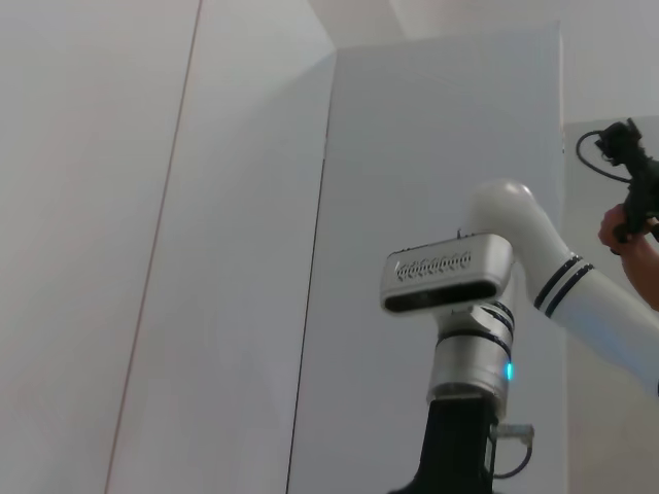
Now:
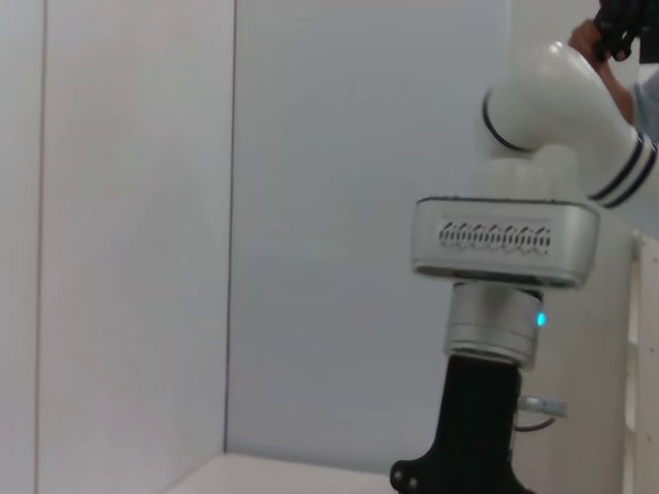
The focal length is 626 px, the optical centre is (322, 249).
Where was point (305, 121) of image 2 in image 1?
[371, 319]
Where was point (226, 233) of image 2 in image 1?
[290, 422]
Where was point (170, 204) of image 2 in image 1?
[240, 387]
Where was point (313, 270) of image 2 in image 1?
[373, 466]
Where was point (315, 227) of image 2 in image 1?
[377, 422]
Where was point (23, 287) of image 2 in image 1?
[99, 451]
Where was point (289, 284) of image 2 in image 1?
[348, 480]
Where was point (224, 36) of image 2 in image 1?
[305, 244]
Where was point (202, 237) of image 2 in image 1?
[266, 423]
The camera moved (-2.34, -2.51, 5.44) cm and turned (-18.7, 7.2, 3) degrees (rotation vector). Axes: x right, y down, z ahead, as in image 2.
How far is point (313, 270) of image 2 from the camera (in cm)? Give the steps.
In image 1: (373, 466)
Lens distortion: small
Without the rotation = (373, 466) rotated by (18.7, -7.2, -3) degrees = (298, 252)
Shift in y = 252 - 270 = -18 px
Pixels from centre = 252 - 249 = 3 px
Depth = (focal length × move down - pixels from centre × move ahead) / shift = (626 × (-2.51) - 3 × 5.44) / (-18) = (-1571.26 - 16.32) / (-18) = -1587.58 / (-18) = 88.2 cm
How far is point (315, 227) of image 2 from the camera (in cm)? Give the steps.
In image 1: (377, 422)
Lens distortion: small
Without the rotation = (377, 422) rotated by (18.7, -7.2, -3) degrees = (300, 212)
Shift in x = 300 - 315 = -15 px
Pixels from centre = 300 - 322 = -22 px
Depth = (focal length × move right - pixels from centre × move ahead) / shift = (626 × (-2.34) - (-22) × 5.44) / (-15) = (-1464.84 - (-119.68)) / (-15) = -1345.16 / (-15) = 89.7 cm
